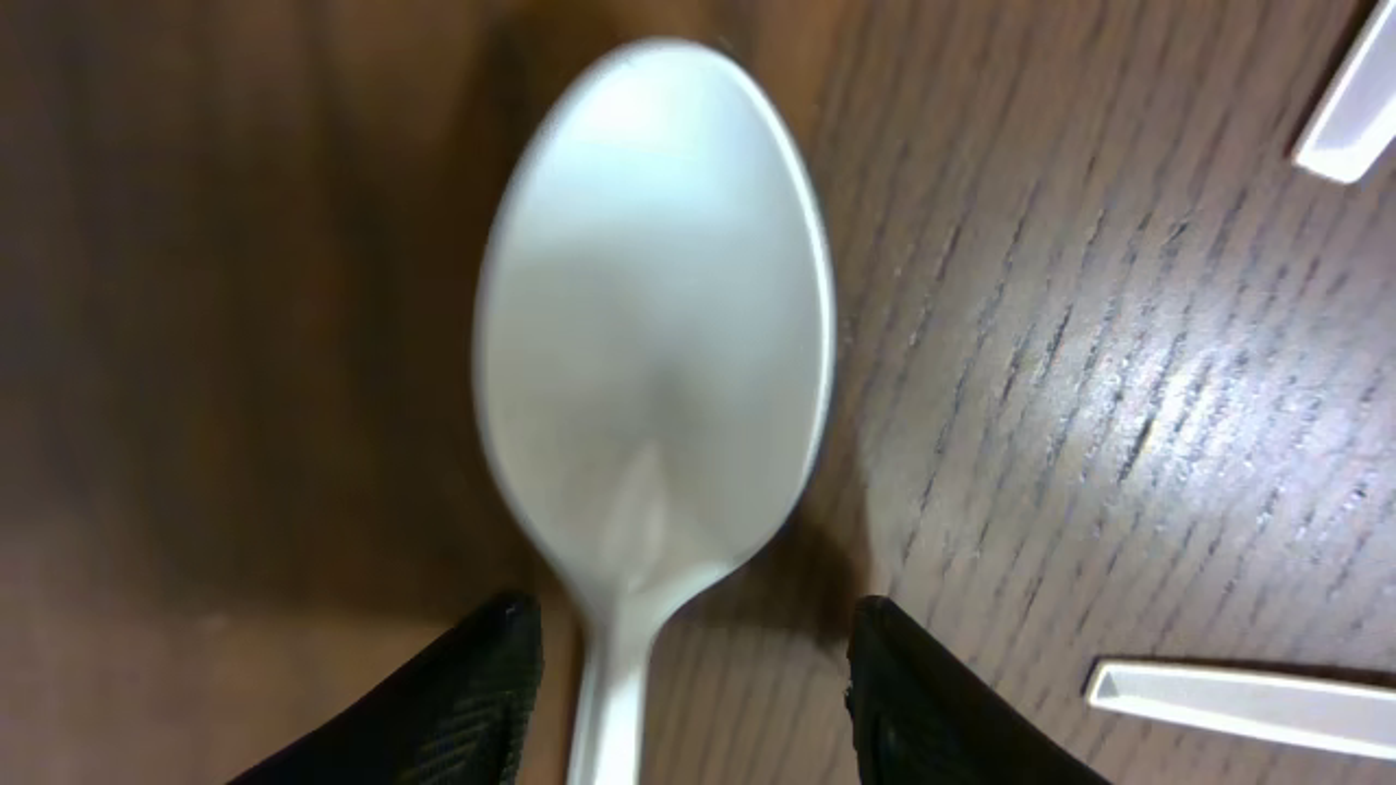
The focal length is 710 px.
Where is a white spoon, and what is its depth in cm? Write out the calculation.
Position in the image: (657, 308)
Endpoints: (478, 413), (823, 413)
Size in the image = 823 - 478 = 345 px
Real size ≈ 4.1 cm
Distance = focal length * real size / size in the image = 710 * 4.1 / 345 = 8.4 cm
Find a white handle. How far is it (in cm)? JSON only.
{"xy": [1312, 711], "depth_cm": 10.0}
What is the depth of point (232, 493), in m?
0.094
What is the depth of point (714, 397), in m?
0.083
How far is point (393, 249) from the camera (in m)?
0.081
